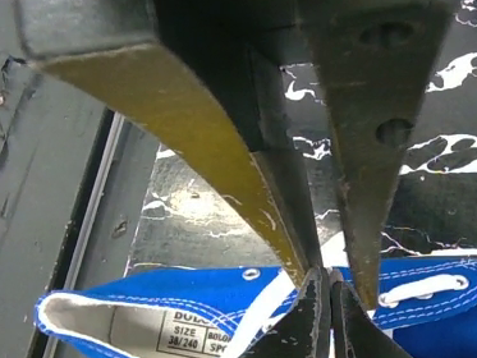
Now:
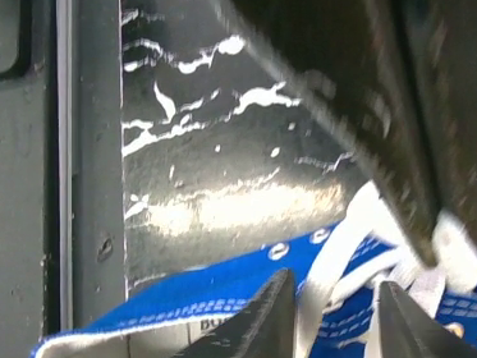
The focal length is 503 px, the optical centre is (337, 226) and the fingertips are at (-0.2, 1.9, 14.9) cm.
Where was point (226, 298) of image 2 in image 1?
[197, 300]
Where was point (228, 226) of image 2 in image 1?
[223, 240]
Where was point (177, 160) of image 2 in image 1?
[198, 175]
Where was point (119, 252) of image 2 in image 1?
[130, 235]
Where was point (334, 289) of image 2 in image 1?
[266, 322]
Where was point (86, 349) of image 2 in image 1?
[80, 307]
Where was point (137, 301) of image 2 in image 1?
[131, 281]
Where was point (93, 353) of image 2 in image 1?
[85, 312]
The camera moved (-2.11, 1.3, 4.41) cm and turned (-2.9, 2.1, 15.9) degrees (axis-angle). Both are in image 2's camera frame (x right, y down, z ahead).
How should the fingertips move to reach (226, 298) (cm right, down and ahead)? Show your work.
Same point in image 1: (197, 300)
Lens distortion: small
With the camera's turn undone = (197, 300) rotated by (2.9, -2.1, -15.9) degrees = (201, 313)
Parallax in x = 201 - 226 = -25 px
Pixels from centre = 201 - 337 = -136 px
Depth = (focal length × move right - pixels from centre × move ahead) / parallax = (503 × (-2.11) - (-136) × 4.41) / (-25) = (-1061.33 - (-599.76)) / (-25) = -461.57 / (-25) = 18.5 cm
Right of the camera = (x - centre x) × depth / focal length = (226 - 337) × 18.5 / 503 = -4.1 cm
Down from the camera = (y - centre y) × depth / focal length = (298 - 226) × 18.5 / 503 = 2.6 cm
Offset = (right, down, depth) - fingertips = (-4.1, 2.6, 18.5) - (-0.2, 1.9, 14.9) = (-3.9, 0.7, 3.6) cm
If I closed now, would that point be between the fingertips? no
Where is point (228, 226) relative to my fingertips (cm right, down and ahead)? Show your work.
Same point in image 1: (223, 240)
Lens distortion: small
With the camera's turn undone = (223, 240) rotated by (2.9, -2.1, -15.9) degrees = (209, 248)
Parallax in y = 248 - 226 = 22 px
Pixels from centre = 248 - 226 = 22 px
Depth = (focal length × move down - pixels from centre × move ahead) / parallax = (503 × 1.3 - 22 × 4.41) / 22 = (653.9 - 97.02) / 22 = 556.88 / 22 = 25.3 cm
Right of the camera = (x - centre x) × depth / focal length = (228 - 337) × 25.3 / 503 = -5.5 cm
Down from the camera = (y - centre y) × depth / focal length = (226 - 226) × 25.3 / 503 = 0.0 cm
Offset = (right, down, depth) - fingertips = (-5.5, 0.0, 25.3) - (-0.2, 1.9, 14.9) = (-5.3, -1.9, 10.4) cm
If I closed now, would that point be between the fingertips? no
